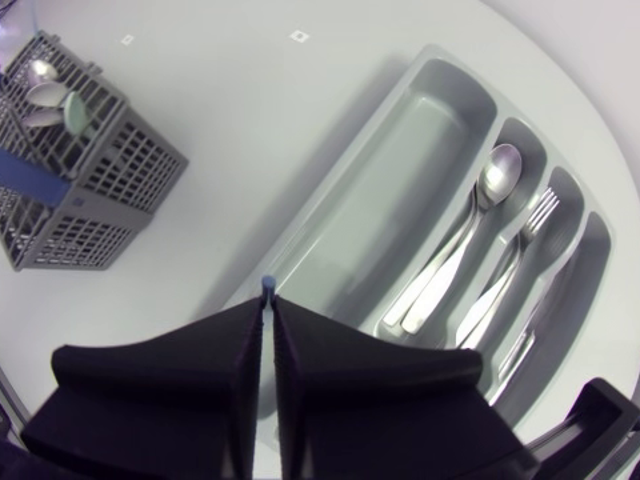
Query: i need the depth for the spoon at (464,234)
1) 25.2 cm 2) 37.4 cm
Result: 1) 25.2 cm
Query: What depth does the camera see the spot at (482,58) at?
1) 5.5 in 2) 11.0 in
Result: 2) 11.0 in
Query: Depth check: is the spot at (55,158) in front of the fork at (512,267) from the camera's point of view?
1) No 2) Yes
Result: 2) Yes
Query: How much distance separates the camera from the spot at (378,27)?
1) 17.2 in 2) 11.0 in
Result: 2) 11.0 in
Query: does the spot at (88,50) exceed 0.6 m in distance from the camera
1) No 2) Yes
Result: 1) No
